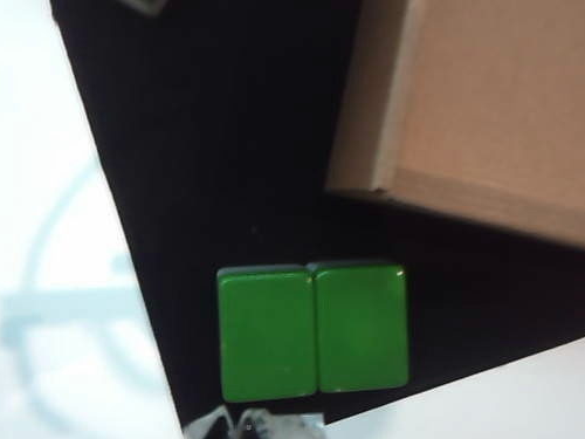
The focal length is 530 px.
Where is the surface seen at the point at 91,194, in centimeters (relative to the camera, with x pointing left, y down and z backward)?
(7.4, -0.9, -19.4)

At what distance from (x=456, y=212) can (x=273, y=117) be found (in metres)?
0.082

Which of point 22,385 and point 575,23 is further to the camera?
point 575,23

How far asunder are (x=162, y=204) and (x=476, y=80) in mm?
131

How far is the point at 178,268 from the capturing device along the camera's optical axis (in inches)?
7.81

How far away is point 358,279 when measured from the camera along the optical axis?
186 millimetres

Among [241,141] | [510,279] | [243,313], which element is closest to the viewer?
[243,313]

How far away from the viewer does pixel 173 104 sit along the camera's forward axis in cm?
19.6

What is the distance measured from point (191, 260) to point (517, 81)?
146 millimetres

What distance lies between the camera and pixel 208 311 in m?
0.201

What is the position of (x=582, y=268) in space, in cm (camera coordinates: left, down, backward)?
(-12.2, 2.1, -22.6)

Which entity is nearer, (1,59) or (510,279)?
(1,59)

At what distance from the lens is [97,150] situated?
19.2 centimetres

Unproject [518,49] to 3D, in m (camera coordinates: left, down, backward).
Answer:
(-0.090, -0.067, -0.214)

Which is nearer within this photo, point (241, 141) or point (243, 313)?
point (243, 313)

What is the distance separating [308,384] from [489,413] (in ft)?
0.297

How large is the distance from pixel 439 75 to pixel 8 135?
161 mm

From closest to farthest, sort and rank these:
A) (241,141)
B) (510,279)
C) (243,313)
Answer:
(243,313)
(241,141)
(510,279)

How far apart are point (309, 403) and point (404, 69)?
13.2 centimetres

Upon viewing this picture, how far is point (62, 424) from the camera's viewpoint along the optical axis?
196 mm

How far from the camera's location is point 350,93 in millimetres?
195

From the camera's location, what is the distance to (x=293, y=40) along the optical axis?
203 mm

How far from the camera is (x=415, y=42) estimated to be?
0.482ft
